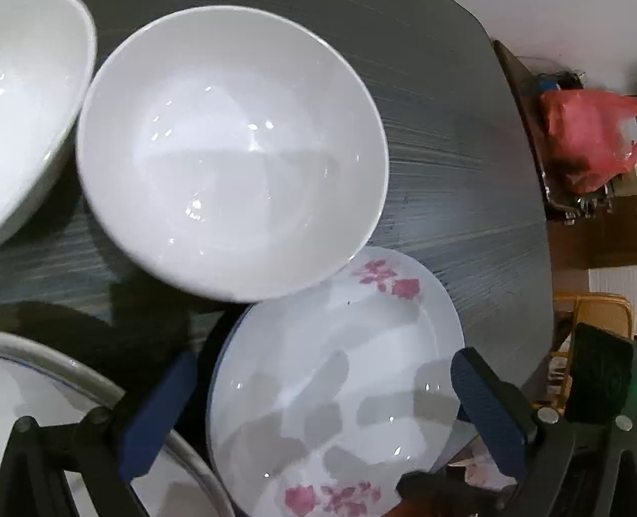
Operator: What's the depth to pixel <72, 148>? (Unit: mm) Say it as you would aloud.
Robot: One hundred seventeen millimetres
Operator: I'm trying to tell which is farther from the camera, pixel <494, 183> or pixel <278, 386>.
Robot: Pixel <494, 183>
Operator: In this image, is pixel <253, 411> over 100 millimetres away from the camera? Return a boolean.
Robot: True
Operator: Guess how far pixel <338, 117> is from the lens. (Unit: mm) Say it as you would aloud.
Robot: One hundred thirty-eight millimetres
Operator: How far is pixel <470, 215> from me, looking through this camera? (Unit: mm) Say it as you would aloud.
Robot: Two hundred seventy-seven millimetres
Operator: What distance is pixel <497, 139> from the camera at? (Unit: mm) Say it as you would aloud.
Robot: Three hundred thirty-five millimetres
